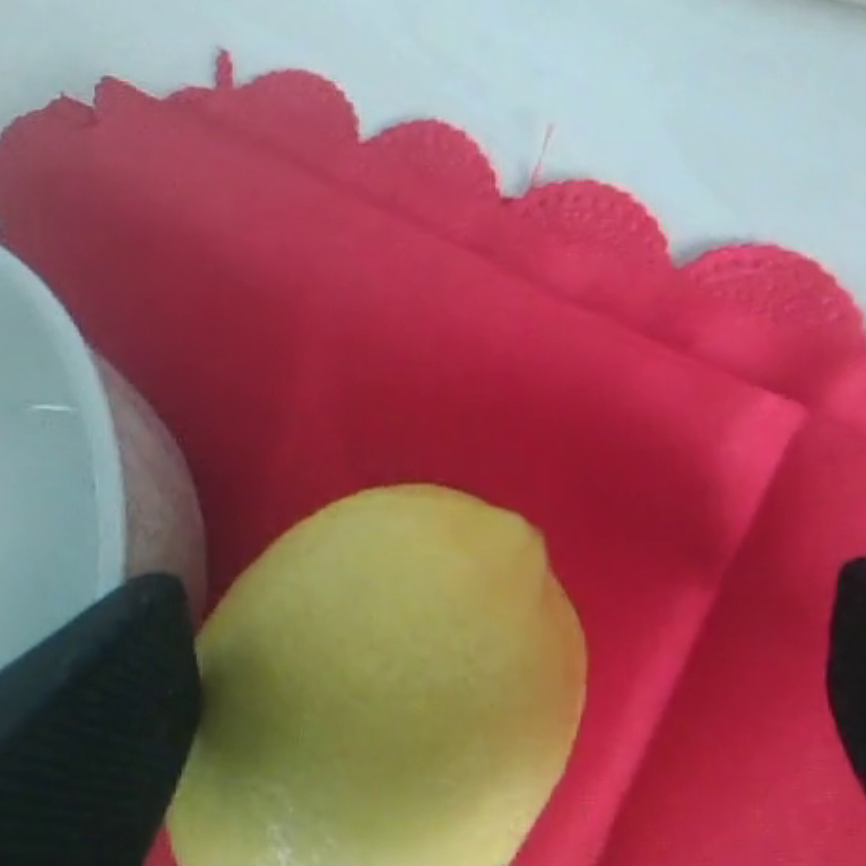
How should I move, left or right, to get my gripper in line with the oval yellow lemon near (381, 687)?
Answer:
Left.
